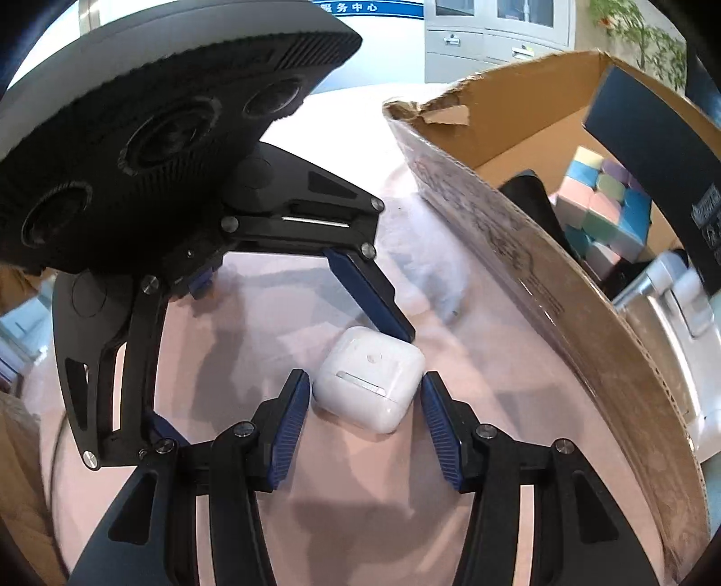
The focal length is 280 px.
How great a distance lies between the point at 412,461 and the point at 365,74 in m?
1.677

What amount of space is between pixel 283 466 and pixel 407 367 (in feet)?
0.231

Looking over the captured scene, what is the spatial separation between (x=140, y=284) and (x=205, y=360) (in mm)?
101

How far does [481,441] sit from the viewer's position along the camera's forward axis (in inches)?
2.83

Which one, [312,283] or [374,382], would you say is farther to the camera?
[312,283]

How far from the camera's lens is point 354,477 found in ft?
0.398

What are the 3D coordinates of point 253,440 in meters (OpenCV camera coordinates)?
(-0.033, 0.040, 0.074)

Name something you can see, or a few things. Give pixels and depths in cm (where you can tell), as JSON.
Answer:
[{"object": "black carton", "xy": [653, 134]}, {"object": "white earbud case", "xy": [369, 379], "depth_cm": 12.2}, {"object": "pink tabletop", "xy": [361, 505], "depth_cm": 11.2}, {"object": "pastel puzzle cube", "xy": [603, 203]}, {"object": "cardboard box", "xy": [541, 280]}]

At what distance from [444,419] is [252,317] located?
14.4cm

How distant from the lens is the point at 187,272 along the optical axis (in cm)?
9.0

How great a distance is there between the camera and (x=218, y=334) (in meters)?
0.178

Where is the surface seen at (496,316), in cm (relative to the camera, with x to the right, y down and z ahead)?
(8.6, 0.6, 16.7)

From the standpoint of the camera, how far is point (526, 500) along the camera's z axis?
3.91 inches

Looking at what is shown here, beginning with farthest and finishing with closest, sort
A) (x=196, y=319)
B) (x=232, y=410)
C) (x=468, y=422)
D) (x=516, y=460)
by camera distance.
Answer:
(x=196, y=319) > (x=232, y=410) > (x=468, y=422) > (x=516, y=460)

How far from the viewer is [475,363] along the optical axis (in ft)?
0.495

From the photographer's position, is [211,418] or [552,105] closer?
[211,418]

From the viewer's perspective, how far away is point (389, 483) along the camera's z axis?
0.118m

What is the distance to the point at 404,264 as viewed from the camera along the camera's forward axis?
0.654 feet
